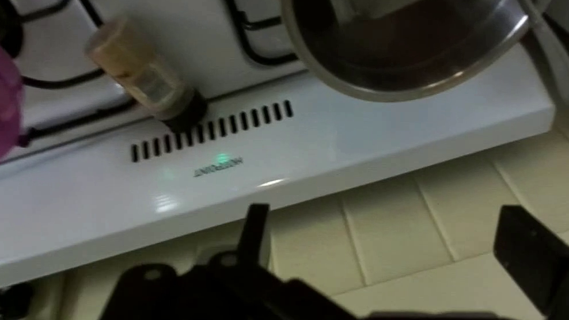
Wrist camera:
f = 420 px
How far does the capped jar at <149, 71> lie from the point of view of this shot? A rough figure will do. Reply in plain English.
In this image, the depth of the capped jar at <149, 71> is roughly 35 cm.
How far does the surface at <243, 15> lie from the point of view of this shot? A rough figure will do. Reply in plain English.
In this image, the depth of the surface at <243, 15> is roughly 37 cm.
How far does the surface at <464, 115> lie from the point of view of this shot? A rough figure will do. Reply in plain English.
In this image, the depth of the surface at <464, 115> is roughly 38 cm.
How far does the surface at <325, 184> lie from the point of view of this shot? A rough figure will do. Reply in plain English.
In this image, the depth of the surface at <325, 184> is roughly 38 cm.
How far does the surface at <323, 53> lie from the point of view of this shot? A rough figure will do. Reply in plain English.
In this image, the depth of the surface at <323, 53> is roughly 29 cm.
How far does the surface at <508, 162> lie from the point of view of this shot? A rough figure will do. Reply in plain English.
In this image, the depth of the surface at <508, 162> is roughly 42 cm.
